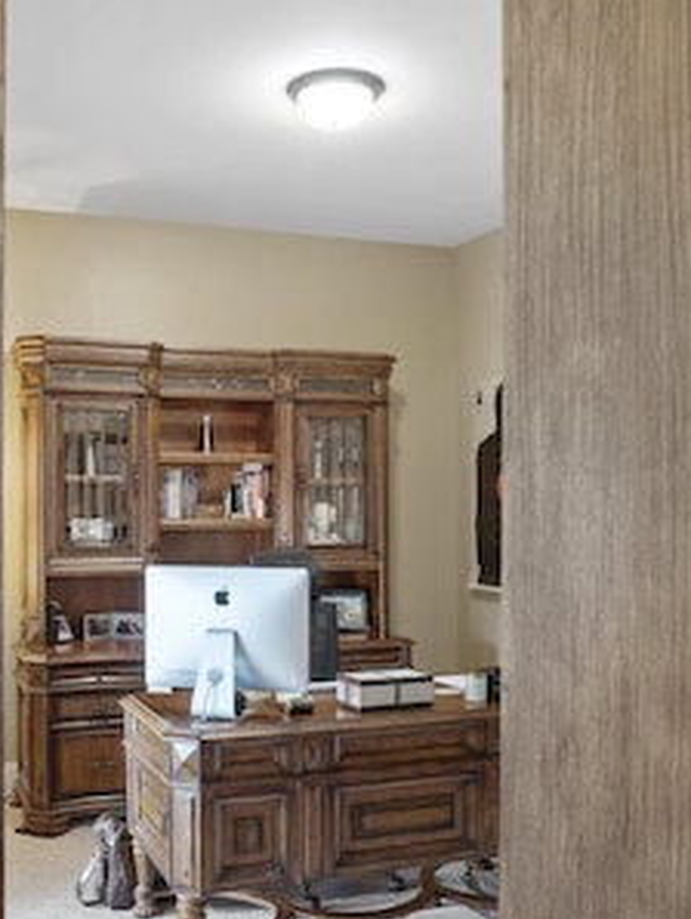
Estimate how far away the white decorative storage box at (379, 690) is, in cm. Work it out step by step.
Edge pixels: (336, 693), (435, 684)
Real size ≈ 30.9 cm
Size in the image = √((435 - 336)² + (693 - 684)²) = 99 px
Focal length ≈ 1020 px
Depth = focal length · real size / size in the image = 1020 · 30.9 / 99 = 318.4 cm
